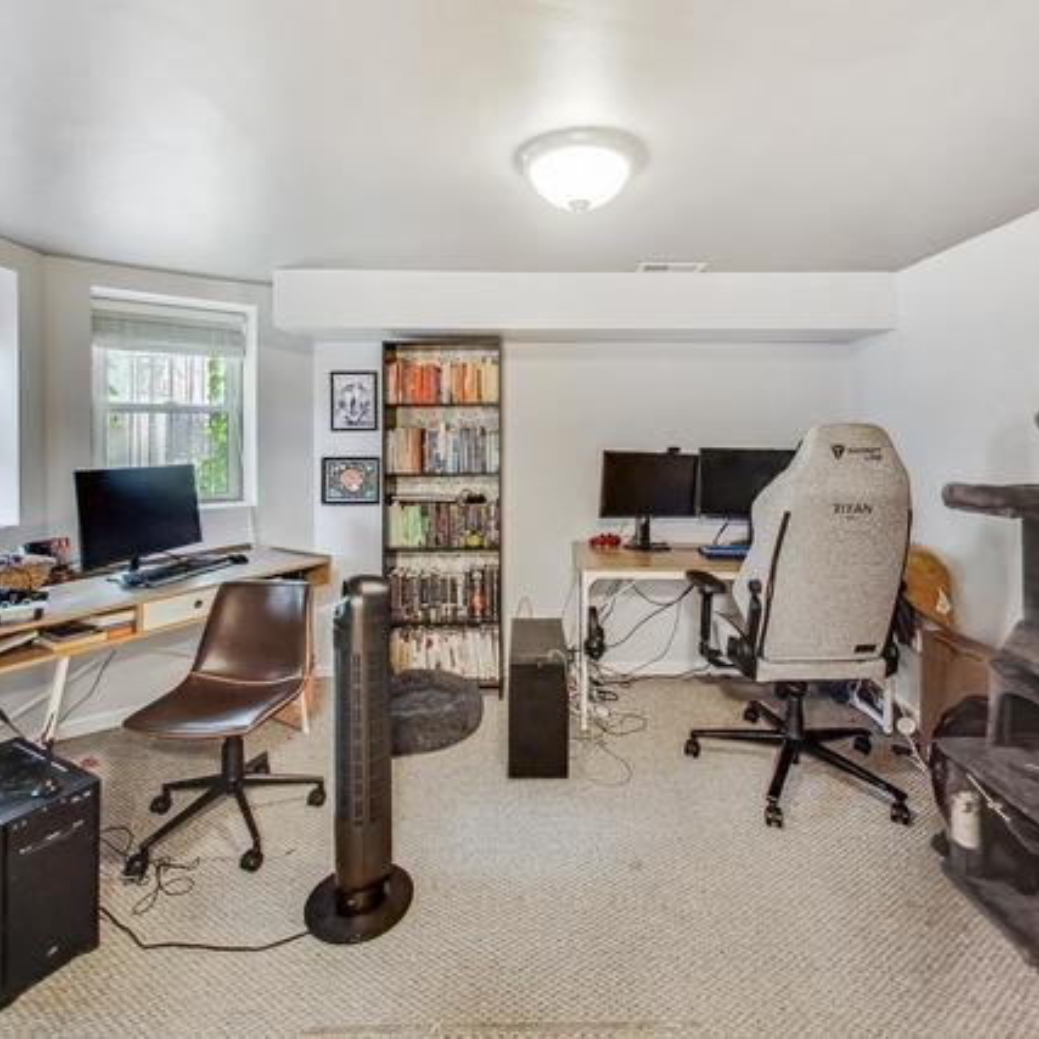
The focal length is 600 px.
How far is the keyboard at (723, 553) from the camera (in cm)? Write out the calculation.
Edge pixels: (699, 551), (748, 550)
Actual size ≈ 24.8 cm
Size in the image = √((748 − 699)² + (551 − 550)²) = 49 px
Distance from the camera = focal length × actual size ÷ size in the image = 600 × 24.8 ÷ 49 = 303.7 cm
